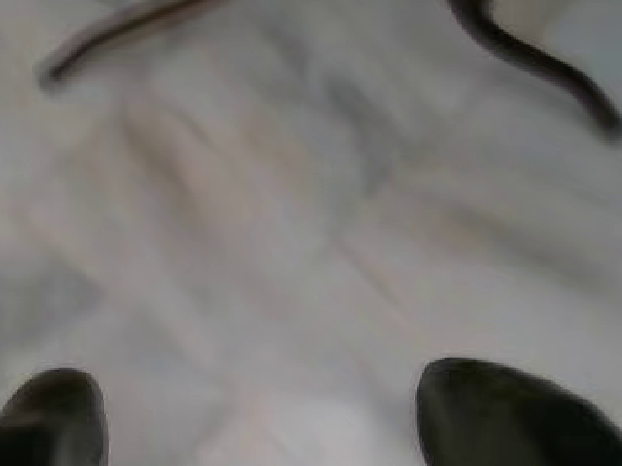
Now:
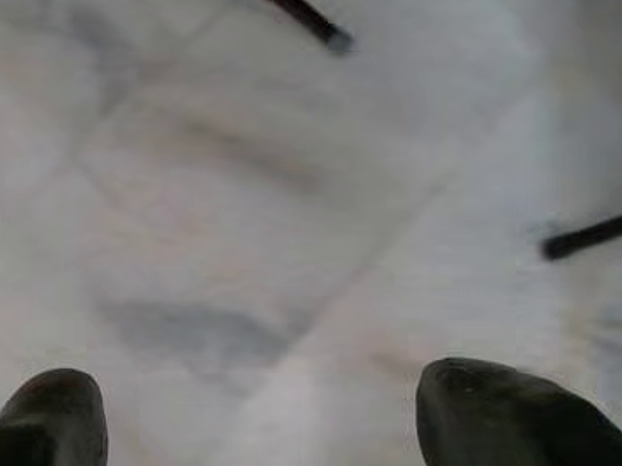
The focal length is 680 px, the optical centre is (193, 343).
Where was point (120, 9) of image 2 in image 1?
[378, 83]
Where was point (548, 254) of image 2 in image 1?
out of view
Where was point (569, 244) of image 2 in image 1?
out of view
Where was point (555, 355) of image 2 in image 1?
out of view
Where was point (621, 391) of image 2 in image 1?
out of view
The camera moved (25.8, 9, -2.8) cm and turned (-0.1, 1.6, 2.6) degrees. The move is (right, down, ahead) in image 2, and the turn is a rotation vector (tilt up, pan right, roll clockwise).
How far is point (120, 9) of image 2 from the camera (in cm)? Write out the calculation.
Same point in image 1: (378, 83)
Lens distortion: small
Without the rotation = (378, 83) rotated by (0.1, -1.6, -2.6) degrees = (346, 76)
Disparity in x = 346 - 120 = 226 px
Pixels from centre = 346 - 193 = 153 px
Depth = (focal length * move right - pixels from centre * move ahead) / disparity = (680 * 25.8 - 153 * (-2.8)) / 226 = (17544 - (-428.4)) / 226 = 17972.4 / 226 = 79.5 cm
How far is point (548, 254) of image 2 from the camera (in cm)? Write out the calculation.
Same point in image 1: out of view, so can't triangulate
Estimated depth: about 69.8 cm
